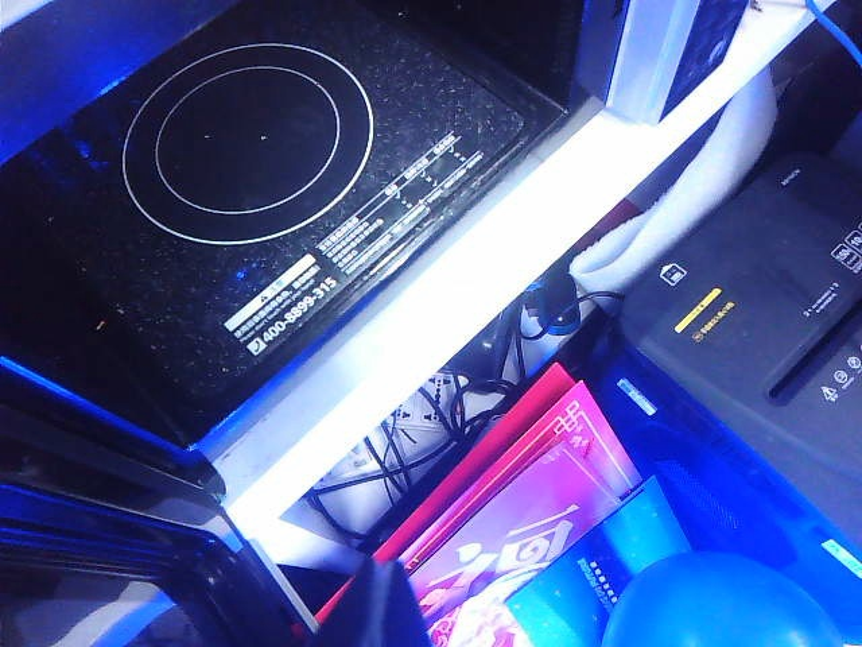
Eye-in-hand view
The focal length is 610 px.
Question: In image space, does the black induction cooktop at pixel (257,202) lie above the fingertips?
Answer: yes

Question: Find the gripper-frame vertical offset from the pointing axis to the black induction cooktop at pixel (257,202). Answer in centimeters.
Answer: down 3.5 cm

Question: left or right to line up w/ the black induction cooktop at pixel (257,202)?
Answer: left

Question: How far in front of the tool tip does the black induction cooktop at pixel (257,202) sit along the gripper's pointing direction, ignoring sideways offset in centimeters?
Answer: approx. 29.3 cm

